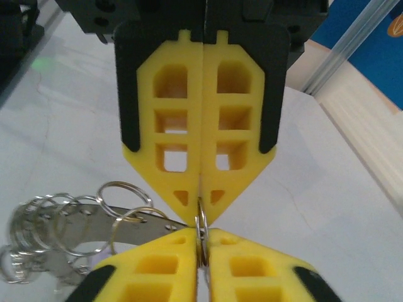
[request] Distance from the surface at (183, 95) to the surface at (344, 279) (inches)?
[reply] About 14.3 inches
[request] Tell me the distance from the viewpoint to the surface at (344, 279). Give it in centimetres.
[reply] About 32.5 centimetres
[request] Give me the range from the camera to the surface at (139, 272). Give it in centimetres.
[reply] About 6.5 centimetres
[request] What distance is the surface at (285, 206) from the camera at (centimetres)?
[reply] About 37.5 centimetres
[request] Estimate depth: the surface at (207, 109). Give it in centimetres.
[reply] About 7.9 centimetres
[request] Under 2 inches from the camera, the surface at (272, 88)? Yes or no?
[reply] No
